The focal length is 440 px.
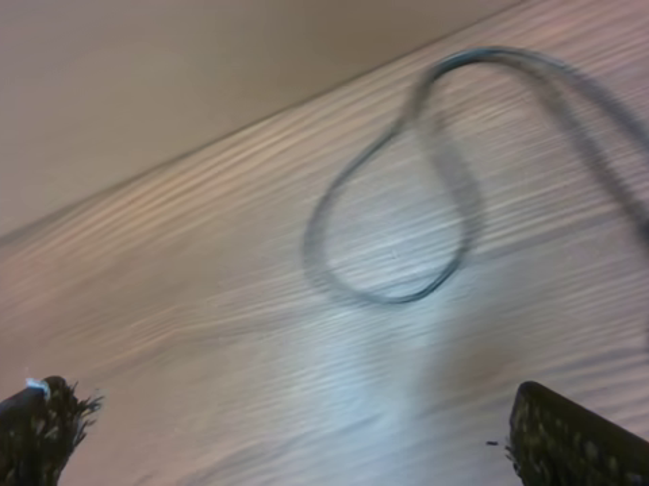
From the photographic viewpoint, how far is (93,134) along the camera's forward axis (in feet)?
1.016

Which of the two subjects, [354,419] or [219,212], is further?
[219,212]

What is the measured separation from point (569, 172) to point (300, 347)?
0.732ft

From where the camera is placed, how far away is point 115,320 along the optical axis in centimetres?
37.0

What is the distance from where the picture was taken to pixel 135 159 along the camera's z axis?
1.173 feet

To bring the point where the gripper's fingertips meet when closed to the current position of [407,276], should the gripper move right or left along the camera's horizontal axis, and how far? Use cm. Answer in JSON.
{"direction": "right", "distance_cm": 6.4}

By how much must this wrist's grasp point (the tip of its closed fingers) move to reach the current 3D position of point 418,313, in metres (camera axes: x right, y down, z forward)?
(0.071, 0.015, 0.216)

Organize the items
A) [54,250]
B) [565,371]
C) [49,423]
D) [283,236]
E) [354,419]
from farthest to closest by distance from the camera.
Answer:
1. [54,250]
2. [283,236]
3. [354,419]
4. [565,371]
5. [49,423]

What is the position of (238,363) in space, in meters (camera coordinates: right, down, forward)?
(-0.067, 0.094, 0.337)

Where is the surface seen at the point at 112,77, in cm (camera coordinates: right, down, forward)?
(-13.3, -10.4, 26.7)

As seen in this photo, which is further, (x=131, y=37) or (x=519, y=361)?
(x=519, y=361)

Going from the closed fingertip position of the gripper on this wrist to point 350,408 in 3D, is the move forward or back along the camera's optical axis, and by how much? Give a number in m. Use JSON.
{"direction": "forward", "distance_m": 0.216}

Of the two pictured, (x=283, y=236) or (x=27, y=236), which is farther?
(x=27, y=236)

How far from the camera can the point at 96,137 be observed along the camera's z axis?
31.4cm

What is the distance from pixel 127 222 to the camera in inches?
15.10

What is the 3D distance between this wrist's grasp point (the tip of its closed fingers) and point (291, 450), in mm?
250

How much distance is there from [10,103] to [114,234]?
150 millimetres

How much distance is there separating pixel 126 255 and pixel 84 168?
8.2cm

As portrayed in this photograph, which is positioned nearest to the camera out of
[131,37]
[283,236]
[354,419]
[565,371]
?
[131,37]

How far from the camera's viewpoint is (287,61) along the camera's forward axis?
0.311 metres

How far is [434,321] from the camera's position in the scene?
0.307 metres

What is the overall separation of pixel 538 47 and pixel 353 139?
0.146 metres

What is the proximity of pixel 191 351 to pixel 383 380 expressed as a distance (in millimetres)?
153

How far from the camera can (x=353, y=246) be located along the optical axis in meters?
0.330

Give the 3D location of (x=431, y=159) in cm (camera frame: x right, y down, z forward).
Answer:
(7.8, -6.1, 32.6)

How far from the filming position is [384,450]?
0.301 metres
